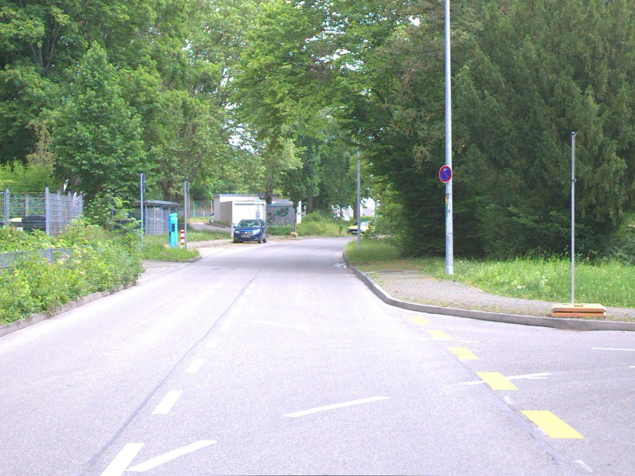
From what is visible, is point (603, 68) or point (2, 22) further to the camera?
point (2, 22)

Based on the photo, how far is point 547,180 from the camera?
36394mm

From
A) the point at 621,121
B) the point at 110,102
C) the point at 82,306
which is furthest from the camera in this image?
the point at 110,102

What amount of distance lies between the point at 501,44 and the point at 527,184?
3892mm

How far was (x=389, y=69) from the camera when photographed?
42894 mm

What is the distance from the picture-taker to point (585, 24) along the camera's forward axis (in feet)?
111

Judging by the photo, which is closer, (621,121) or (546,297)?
(546,297)

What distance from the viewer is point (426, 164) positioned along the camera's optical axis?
46.2 metres

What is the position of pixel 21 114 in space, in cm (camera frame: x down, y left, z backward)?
(-597, 1438, -6601)

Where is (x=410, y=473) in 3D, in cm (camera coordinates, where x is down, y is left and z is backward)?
(146, -58, -849)

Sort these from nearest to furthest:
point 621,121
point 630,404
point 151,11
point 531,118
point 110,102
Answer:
point 630,404, point 621,121, point 531,118, point 110,102, point 151,11

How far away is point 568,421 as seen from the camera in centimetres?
1092

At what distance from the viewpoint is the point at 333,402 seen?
11943 mm

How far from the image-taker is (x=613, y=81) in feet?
111

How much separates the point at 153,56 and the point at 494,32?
4241 cm

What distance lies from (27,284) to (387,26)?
26.9m

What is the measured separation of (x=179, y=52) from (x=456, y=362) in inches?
2537

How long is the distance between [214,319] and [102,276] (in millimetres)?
4930

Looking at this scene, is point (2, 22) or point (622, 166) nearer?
point (622, 166)

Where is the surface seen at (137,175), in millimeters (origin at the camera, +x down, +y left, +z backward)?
(-2622, 7557, -56921)

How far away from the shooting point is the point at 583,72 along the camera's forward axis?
3378 centimetres

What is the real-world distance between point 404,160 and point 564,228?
42.8ft

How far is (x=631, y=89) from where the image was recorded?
33731 millimetres
